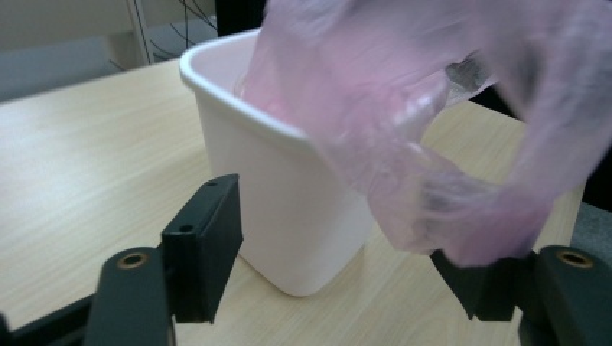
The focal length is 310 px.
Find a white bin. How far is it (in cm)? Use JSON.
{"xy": [306, 218], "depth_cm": 17.8}
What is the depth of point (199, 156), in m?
0.353
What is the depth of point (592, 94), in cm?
6.3
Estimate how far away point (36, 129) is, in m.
0.363
